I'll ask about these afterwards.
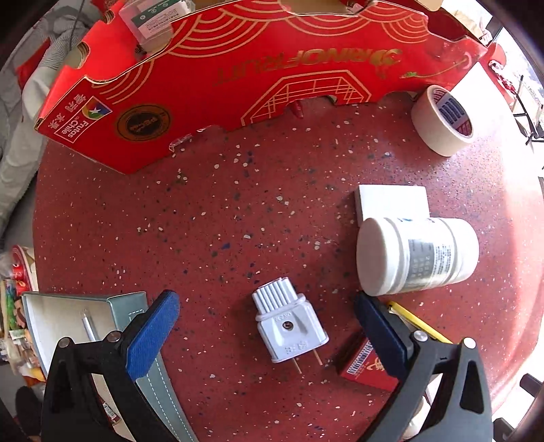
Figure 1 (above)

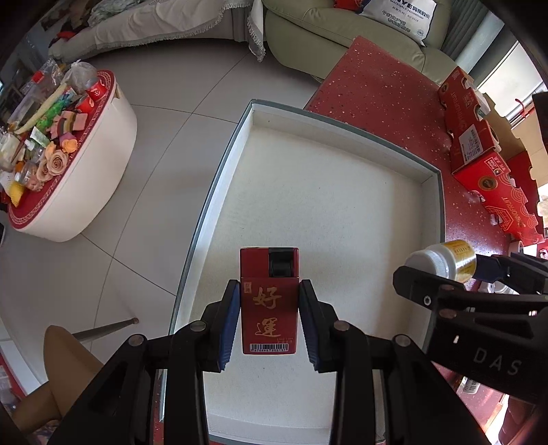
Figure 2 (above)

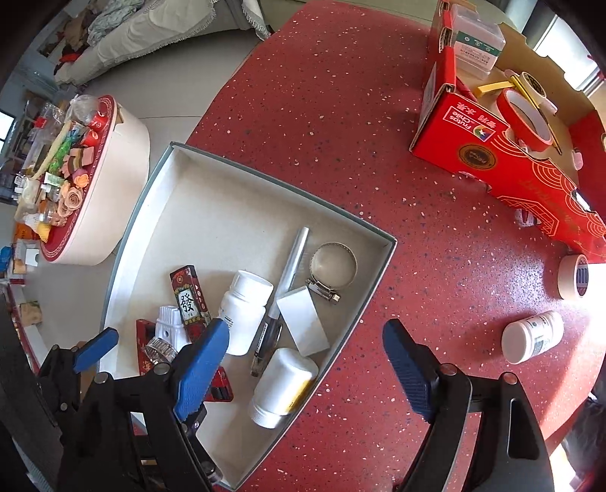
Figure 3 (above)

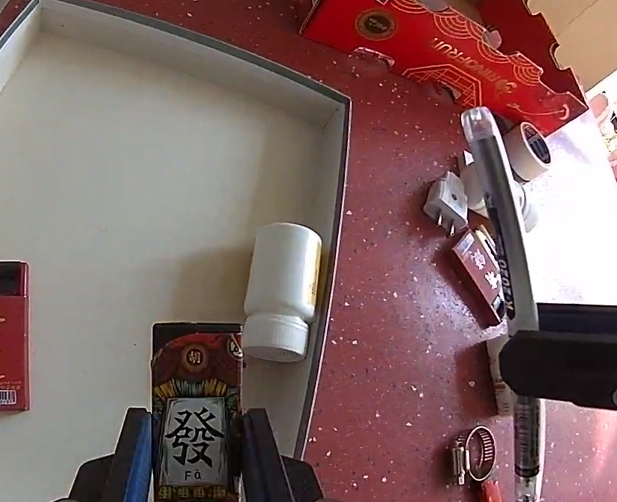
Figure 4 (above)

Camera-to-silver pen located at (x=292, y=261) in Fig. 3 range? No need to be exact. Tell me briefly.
That's 17 centimetres.
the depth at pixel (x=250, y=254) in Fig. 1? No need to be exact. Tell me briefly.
Somewhere near 12 centimetres.
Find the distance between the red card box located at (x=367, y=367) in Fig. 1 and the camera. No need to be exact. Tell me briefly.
10 centimetres or so.
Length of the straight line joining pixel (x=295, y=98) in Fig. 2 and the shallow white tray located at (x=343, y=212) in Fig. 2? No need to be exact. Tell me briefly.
Just about 96 centimetres.
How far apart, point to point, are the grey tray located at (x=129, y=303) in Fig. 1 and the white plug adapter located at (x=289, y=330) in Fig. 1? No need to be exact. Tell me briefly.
About 10 centimetres, straight-line.
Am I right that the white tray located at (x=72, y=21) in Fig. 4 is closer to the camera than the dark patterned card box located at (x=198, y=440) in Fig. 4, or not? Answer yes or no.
no
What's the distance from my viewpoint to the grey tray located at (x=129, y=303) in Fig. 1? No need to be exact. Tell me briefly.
About 10 centimetres.
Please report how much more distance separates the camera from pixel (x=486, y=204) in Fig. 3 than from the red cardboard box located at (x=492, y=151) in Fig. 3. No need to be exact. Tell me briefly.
Approximately 5 centimetres.
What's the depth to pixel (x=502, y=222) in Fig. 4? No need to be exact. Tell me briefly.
Pixel (x=502, y=222) in Fig. 4 sits about 12 centimetres away.
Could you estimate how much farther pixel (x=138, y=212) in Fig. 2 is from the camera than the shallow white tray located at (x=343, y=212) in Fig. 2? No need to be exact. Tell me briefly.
56 centimetres farther.
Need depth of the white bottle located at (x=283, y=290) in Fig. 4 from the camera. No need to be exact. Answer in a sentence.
The camera is 22 centimetres from the white bottle located at (x=283, y=290) in Fig. 4.
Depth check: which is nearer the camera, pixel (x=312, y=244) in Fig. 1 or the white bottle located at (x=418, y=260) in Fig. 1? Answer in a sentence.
The white bottle located at (x=418, y=260) in Fig. 1 is in front.
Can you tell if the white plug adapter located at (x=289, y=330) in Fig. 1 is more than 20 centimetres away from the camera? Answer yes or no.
no
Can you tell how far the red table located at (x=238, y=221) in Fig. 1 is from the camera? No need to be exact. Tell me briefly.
12 centimetres from the camera.
